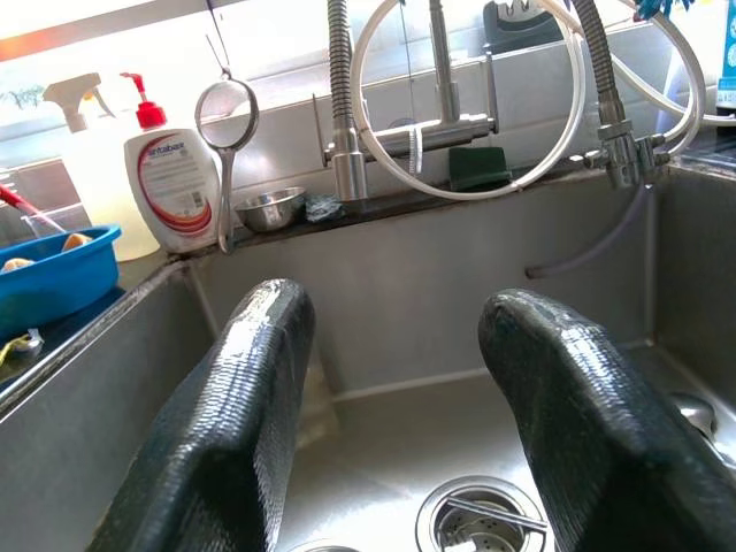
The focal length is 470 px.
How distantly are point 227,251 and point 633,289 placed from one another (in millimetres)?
467

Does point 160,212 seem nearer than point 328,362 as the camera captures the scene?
Yes

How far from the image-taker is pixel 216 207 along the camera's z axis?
510 mm

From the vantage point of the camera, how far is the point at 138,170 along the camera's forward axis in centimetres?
48.5

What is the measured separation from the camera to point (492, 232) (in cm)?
50.8

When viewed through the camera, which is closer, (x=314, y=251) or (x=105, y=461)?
(x=105, y=461)

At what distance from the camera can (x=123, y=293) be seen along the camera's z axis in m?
0.428

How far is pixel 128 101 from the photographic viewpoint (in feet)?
1.623

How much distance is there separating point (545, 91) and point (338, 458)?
1.531 ft

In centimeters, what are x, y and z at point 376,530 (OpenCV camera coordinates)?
(0.5, 23.7, 41.1)

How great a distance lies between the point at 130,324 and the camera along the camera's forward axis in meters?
0.398

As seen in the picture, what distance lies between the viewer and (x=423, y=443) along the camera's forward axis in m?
0.493

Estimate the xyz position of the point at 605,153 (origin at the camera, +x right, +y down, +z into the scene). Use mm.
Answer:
(186, -92, 363)

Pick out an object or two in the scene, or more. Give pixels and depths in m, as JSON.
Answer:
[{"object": "drain", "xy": [483, 518], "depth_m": 0.400}]

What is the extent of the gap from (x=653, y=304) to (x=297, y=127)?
45.8 cm

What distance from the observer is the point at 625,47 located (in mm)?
494

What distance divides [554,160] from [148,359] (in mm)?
444
